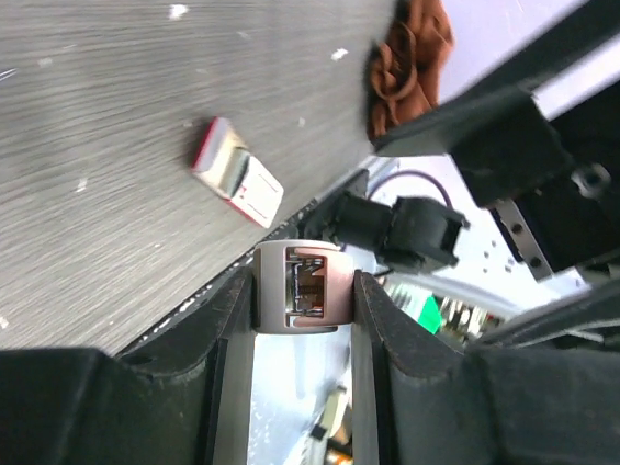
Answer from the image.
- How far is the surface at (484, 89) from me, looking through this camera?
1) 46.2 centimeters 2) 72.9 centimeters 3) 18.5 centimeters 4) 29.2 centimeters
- 3
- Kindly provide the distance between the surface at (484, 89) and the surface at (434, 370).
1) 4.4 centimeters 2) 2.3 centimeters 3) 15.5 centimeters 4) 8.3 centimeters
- 3
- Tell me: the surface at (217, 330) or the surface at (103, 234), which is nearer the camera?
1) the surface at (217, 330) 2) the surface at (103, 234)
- 1
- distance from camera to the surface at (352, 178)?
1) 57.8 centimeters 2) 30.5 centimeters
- 1
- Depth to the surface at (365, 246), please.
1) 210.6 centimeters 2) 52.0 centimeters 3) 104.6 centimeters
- 2
